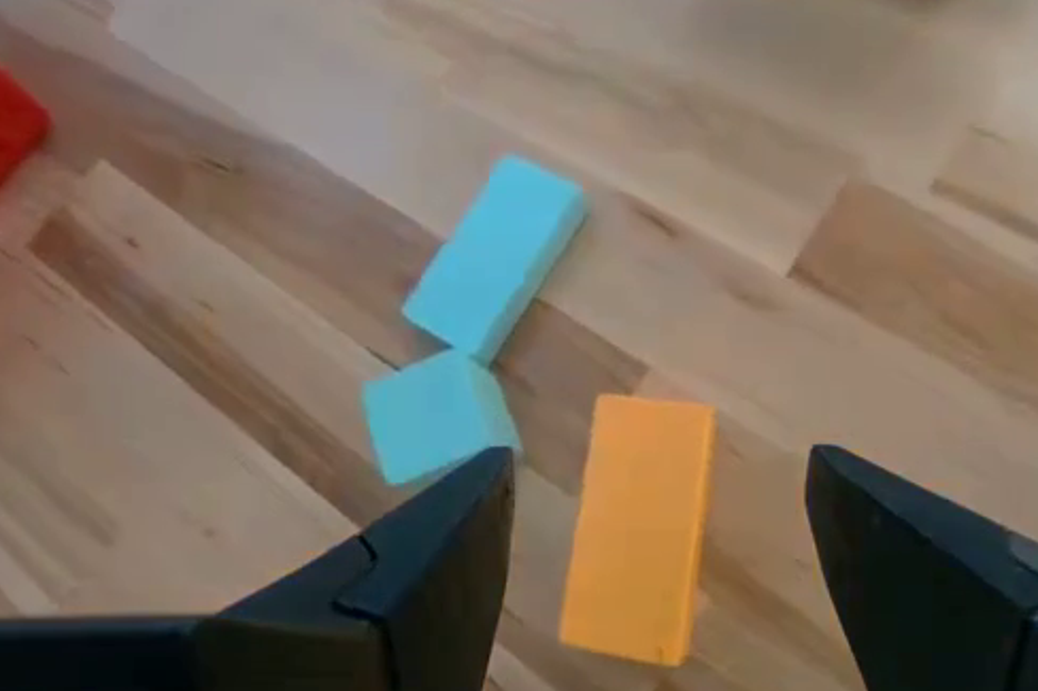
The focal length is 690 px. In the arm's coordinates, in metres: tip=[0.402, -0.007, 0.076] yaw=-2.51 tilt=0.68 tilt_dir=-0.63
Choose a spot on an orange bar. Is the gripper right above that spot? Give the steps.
Orange bar: pixel (639, 528)
Spot straight below the gripper: (708, 501)
Gap right in the image ≈ -0.017 m
Gap up in the image ≈ -0.006 m
Image right, in the arm's axes = (cos(yaw), sin(yaw)) = (cos(-2.51), sin(-2.51)) = (-0.807, -0.590)
Image up, in the arm's axes = (-sin(yaw), cos(yaw)) = (0.590, -0.807)
Move = gap right × image right + gap up × image up = -0.017 × (-0.807, -0.590) + (-0.006) × (0.590, -0.807) = (0.010, 0.015) m
Goal = tip + move = (0.402, -0.007) + (0.010, 0.015) = (0.412, 0.008) m
Distance to move = √(0.010² + 0.015²) = 0.018 m
Lined up (within 0.02 m)? 0.018 < 0.02, so yes
